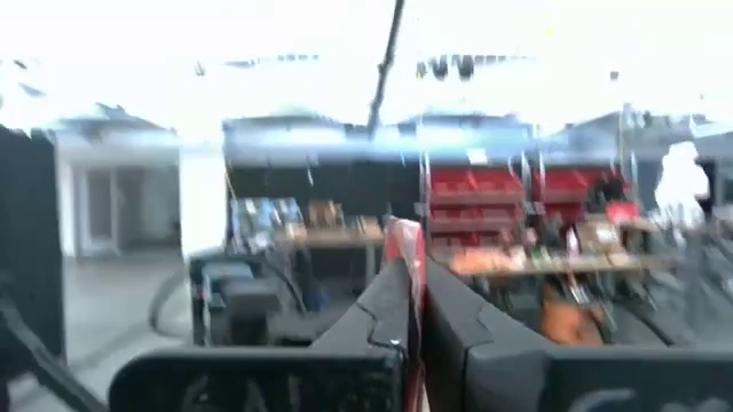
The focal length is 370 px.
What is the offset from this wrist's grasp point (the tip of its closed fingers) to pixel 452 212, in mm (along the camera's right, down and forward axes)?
(806, 24, 3481)

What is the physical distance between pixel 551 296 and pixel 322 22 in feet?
10.025

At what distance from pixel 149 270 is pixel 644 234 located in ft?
17.234

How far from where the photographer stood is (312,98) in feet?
12.494

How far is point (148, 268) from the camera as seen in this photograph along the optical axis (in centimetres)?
442.5

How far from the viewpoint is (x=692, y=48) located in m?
3.521

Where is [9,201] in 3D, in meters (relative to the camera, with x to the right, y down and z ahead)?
(-2.317, -0.038, 2.363)

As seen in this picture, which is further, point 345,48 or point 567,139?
point 567,139

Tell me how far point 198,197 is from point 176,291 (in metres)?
1.082

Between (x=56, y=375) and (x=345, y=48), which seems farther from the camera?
(x=345, y=48)

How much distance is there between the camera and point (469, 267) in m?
2.811

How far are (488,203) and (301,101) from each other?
213.9cm

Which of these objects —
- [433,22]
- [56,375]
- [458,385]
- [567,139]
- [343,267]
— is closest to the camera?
[458,385]

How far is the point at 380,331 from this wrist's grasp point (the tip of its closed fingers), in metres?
0.047

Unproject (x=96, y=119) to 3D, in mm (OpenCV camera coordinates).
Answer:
(-3010, -978, 4049)

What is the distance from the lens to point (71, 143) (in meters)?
4.112

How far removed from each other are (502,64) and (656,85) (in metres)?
1.617

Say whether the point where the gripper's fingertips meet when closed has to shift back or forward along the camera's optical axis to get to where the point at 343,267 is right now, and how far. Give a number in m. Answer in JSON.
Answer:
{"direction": "forward", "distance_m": 2.905}

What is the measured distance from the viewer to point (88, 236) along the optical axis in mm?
4316

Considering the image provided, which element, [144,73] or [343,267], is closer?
[343,267]

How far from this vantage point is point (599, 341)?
100.57 inches

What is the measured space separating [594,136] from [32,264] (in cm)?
504.6

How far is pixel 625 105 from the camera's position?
3.765 meters

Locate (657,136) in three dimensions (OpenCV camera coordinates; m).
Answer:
(3.027, -0.746, 3.829)

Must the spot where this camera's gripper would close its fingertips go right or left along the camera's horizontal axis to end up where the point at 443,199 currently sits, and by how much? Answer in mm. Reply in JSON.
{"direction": "right", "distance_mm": 717}

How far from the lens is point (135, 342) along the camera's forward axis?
2896 mm

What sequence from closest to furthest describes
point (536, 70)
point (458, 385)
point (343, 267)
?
point (458, 385) < point (343, 267) < point (536, 70)
